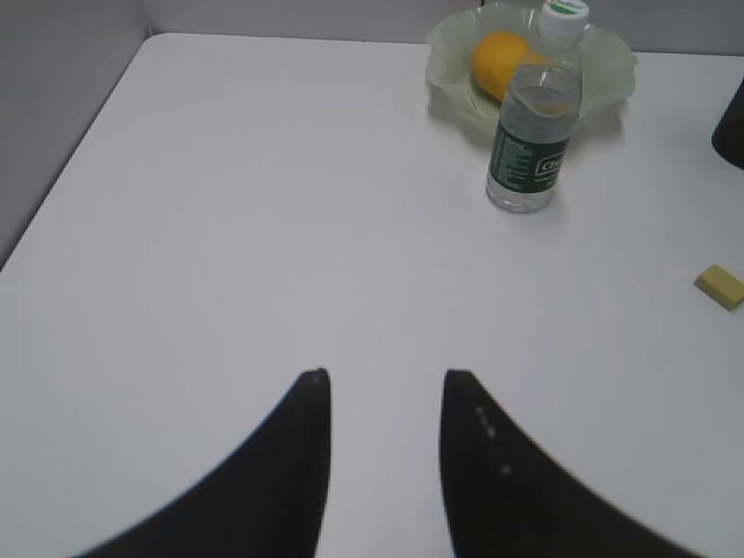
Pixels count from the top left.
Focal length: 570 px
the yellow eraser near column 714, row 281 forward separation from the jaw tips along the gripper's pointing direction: 12 inches
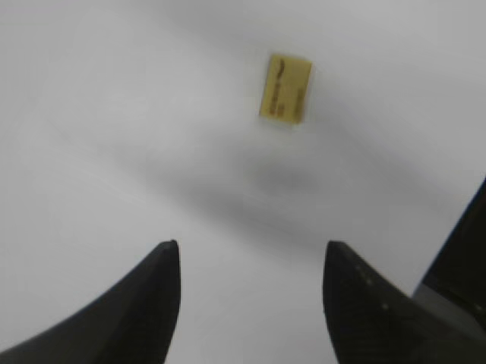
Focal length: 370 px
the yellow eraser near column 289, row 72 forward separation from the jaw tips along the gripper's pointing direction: 4 inches
